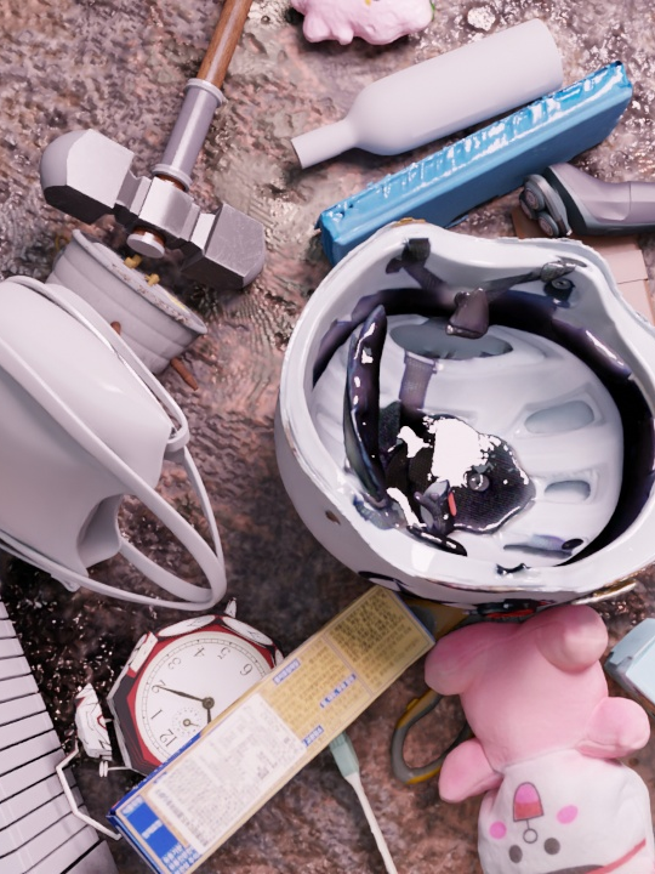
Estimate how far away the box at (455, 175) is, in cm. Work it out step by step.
Edges: (322, 250), (631, 91)
Actual size ≈ 23.9 cm
Size in the image = sqrt((631 - 322)^2 + (250 - 91)^2) = 348 px
Focal length ≈ 1110 px
Depth = focal length * actual size / size in the image = 1110 * 23.9 / 348 = 76.2 cm
